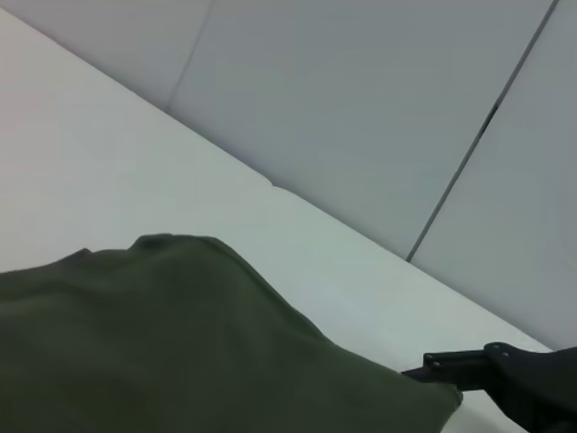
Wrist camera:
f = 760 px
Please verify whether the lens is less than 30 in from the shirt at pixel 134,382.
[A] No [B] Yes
B
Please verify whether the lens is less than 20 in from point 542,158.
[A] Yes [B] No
B
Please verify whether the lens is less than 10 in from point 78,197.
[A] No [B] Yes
A
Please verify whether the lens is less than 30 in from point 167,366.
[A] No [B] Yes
B
